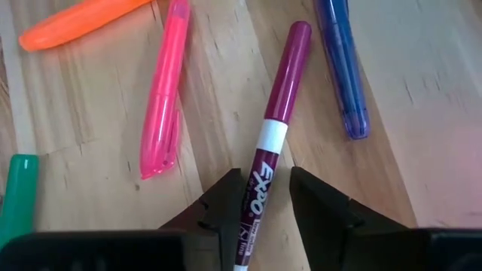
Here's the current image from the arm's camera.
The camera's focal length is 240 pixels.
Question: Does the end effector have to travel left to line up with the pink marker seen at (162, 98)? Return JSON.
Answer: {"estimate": true}

